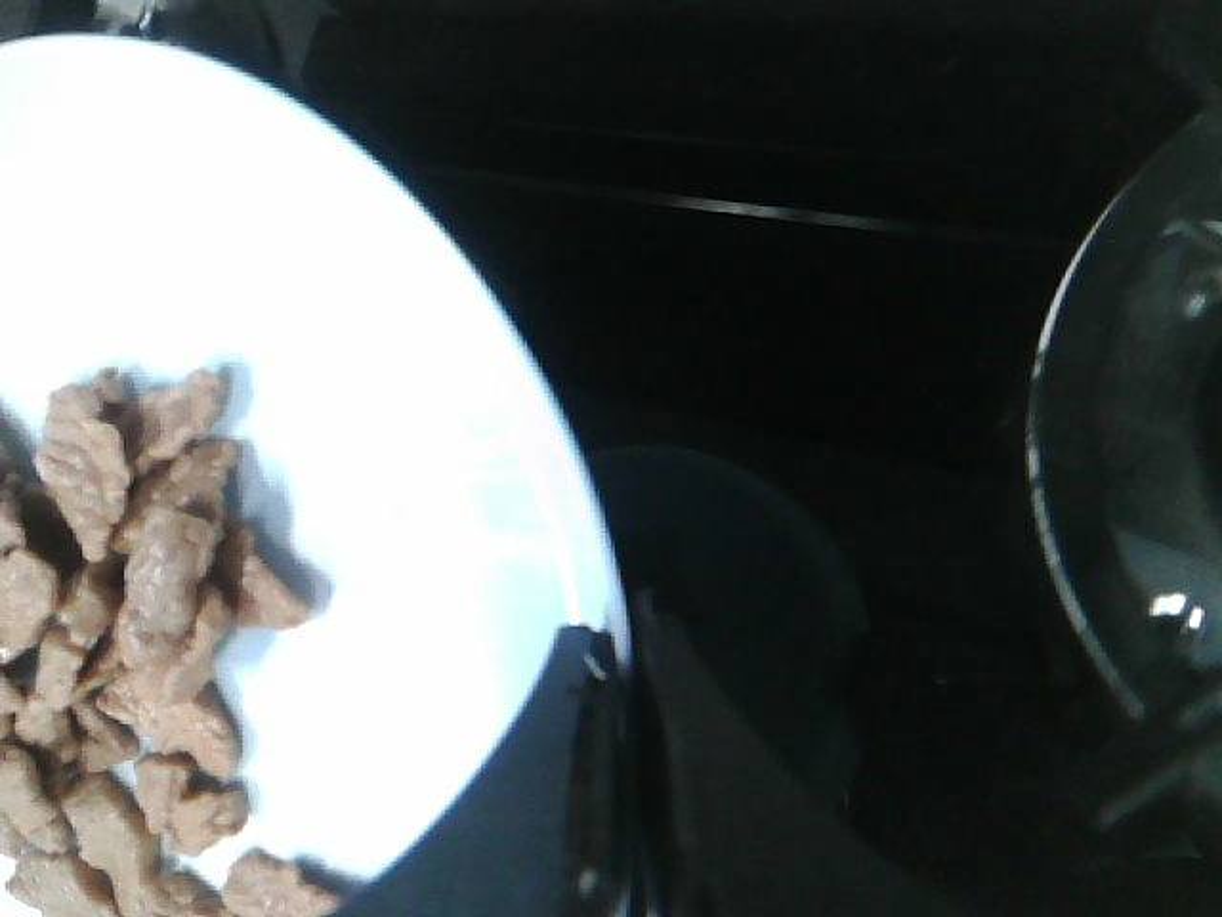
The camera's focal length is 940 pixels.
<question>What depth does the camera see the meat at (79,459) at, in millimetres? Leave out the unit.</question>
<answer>168</answer>
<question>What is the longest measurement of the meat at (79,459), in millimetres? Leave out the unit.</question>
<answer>32</answer>
